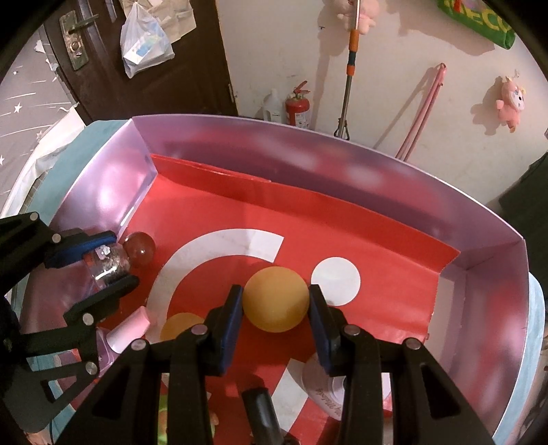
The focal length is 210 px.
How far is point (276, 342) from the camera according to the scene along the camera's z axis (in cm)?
11.7

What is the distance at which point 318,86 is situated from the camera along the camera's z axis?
83.8 cm

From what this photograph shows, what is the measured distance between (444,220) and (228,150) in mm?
144

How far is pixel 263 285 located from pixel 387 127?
112.0cm

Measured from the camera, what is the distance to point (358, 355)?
0.06m

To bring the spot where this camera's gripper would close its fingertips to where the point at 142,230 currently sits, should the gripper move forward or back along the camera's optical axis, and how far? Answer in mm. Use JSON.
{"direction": "forward", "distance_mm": 26}

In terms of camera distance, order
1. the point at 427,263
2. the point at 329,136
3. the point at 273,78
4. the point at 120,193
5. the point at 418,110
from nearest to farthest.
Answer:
the point at 329,136 < the point at 427,263 < the point at 120,193 < the point at 418,110 < the point at 273,78

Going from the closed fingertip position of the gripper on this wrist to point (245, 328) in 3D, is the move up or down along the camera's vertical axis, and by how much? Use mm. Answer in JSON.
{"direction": "down", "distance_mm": 21}

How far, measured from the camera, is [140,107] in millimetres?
586

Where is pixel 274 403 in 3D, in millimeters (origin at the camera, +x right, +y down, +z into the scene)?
(0, 102, 100)

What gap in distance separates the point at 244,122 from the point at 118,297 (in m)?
0.13

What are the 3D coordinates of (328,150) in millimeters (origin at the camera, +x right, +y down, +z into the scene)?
(28, -45, 99)

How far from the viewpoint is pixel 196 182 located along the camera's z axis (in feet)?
0.52

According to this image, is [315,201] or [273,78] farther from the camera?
[273,78]

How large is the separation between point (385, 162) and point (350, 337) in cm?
8.2

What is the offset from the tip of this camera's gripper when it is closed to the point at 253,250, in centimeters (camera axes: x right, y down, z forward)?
(-1.5, -2.8, 1.2)

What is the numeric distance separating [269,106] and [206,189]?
1.11m

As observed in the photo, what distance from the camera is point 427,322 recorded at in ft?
0.35

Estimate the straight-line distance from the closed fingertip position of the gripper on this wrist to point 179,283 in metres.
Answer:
0.07

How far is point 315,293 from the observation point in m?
0.11

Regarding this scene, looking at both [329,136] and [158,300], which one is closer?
[329,136]

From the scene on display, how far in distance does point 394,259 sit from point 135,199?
0.22 m

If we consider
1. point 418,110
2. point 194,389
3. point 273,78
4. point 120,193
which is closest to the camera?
point 194,389

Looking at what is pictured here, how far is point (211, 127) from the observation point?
115 mm

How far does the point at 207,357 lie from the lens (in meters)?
0.07

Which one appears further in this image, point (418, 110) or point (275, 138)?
point (418, 110)

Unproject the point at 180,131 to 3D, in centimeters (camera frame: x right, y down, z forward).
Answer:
(-6.8, -7.6, 12.6)
